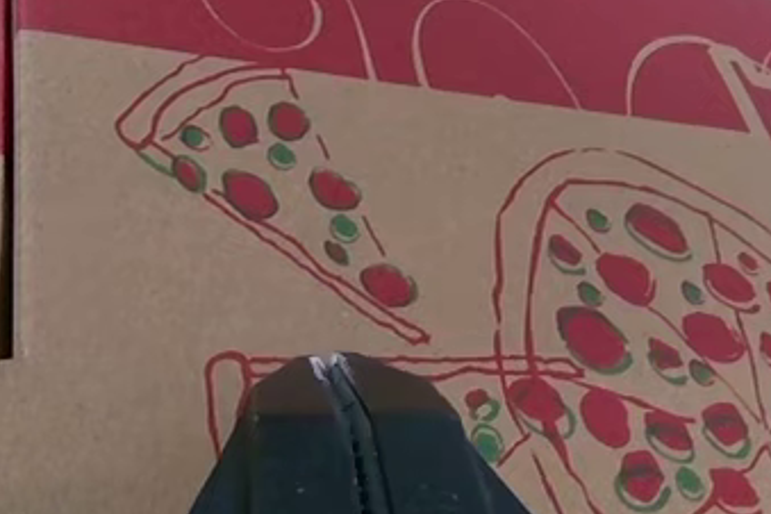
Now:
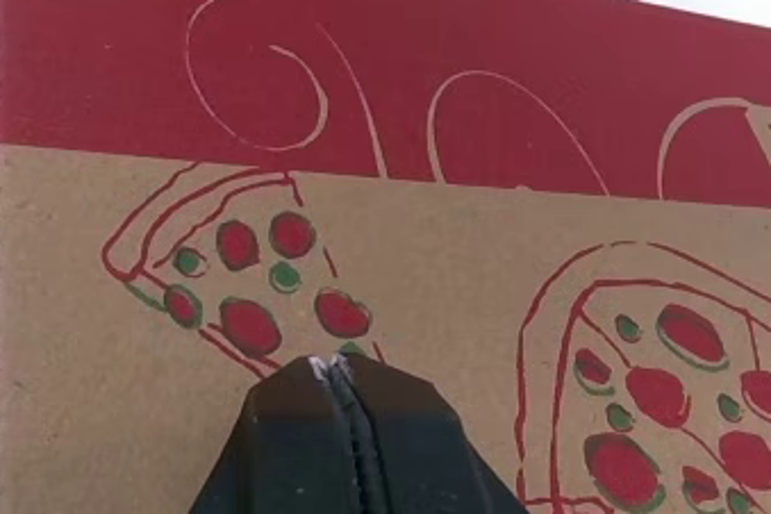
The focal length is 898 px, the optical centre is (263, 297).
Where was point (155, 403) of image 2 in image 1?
[162, 248]
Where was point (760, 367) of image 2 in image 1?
[721, 261]
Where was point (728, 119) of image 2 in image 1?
[692, 54]
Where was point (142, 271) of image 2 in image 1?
[151, 142]
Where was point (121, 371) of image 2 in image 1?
[131, 224]
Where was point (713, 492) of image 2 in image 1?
[676, 361]
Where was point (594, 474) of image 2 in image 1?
[566, 339]
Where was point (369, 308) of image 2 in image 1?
[359, 187]
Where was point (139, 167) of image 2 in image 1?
[150, 56]
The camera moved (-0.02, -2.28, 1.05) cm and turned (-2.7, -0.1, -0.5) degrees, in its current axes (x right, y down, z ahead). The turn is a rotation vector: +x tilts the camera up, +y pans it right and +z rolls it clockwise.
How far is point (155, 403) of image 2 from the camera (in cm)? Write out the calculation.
Same point in image 1: (162, 248)
Lens distortion: small
Without the rotation = (162, 248) rotated by (2.7, 0.1, 0.5) degrees = (164, 205)
Disparity in y = 205 - 403 = -198 px
Pixels from centre = 205 - 297 = -92 px
Depth = (focal length * move down - pixels from centre * move ahead) / disparity = (898 * (-2.28) - (-92) * 1.05) / (-198) = (-2047.44 - (-96.6)) / (-198) = -1950.84 / (-198) = 9.9 cm
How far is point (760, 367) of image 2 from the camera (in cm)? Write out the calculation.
Same point in image 1: (721, 261)
Lens distortion: small
Without the rotation = (721, 261) rotated by (2.7, 0.1, 0.5) degrees = (725, 222)
Disparity in y = 222 - 367 = -145 px
Pixels from centre = 222 - 297 = -75 px
Depth = (focal length * move down - pixels from centre * move ahead) / disparity = (898 * (-2.28) - (-75) * 1.05) / (-145) = (-2047.44 - (-78.75)) / (-145) = -1968.69 / (-145) = 13.6 cm
